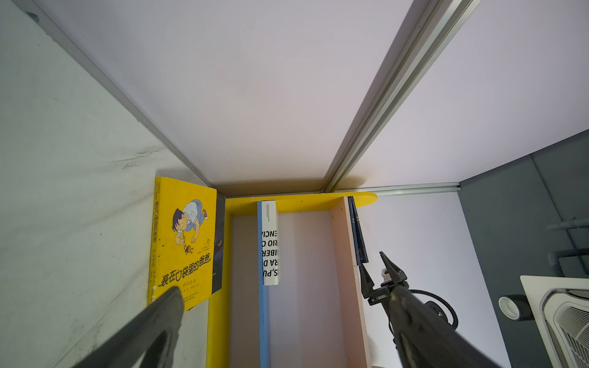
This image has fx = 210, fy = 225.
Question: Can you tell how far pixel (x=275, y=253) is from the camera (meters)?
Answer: It's roughly 0.587 m from the lens.

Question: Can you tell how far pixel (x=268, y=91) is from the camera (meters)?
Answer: It's roughly 0.322 m from the lens.

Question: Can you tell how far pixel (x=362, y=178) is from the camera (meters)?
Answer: It's roughly 0.727 m from the lens.

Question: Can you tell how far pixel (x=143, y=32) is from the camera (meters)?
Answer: It's roughly 0.229 m from the lens.

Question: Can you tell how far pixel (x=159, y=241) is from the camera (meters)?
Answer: It's roughly 0.321 m from the lens.

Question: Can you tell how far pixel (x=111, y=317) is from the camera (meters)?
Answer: It's roughly 0.238 m from the lens.

